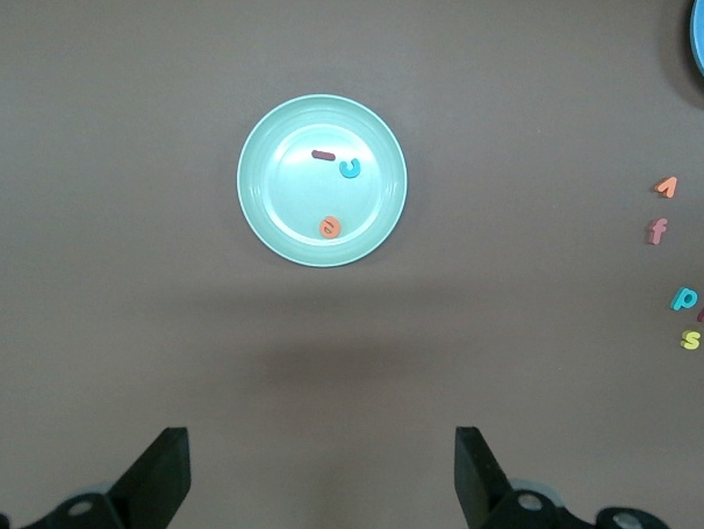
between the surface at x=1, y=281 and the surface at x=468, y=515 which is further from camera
The surface at x=1, y=281

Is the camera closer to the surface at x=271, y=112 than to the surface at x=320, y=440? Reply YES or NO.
YES

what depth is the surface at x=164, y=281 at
0.558 meters

